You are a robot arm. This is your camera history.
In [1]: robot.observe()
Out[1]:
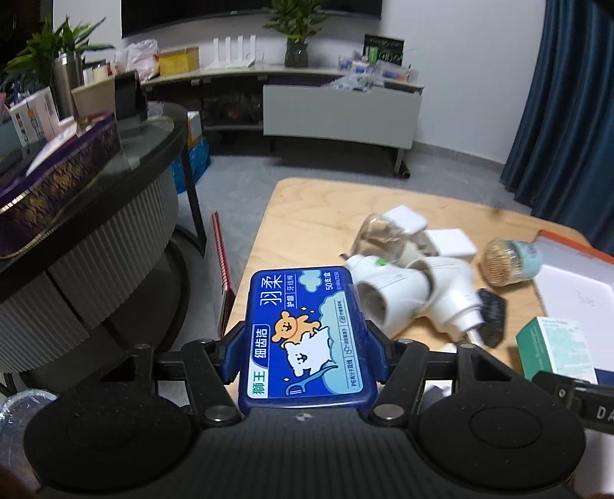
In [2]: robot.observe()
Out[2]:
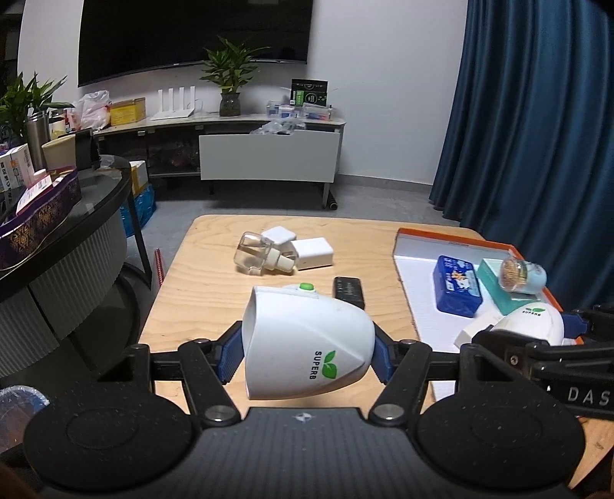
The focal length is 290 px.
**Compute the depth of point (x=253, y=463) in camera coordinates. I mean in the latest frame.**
I'd estimate 4.4 centimetres.

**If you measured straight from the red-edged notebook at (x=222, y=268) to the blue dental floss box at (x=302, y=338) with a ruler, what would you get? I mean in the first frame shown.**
It's about 44.1 centimetres.

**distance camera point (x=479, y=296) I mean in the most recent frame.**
Estimated at 31.6 centimetres.

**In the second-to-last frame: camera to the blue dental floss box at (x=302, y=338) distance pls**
12.8 centimetres or so.

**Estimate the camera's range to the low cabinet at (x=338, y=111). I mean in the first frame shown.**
Its depth is about 96.2 centimetres.

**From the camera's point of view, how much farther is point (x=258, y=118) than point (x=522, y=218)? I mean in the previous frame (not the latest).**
79.3 centimetres.

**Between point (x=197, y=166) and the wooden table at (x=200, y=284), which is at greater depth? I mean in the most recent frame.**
That's point (x=197, y=166).

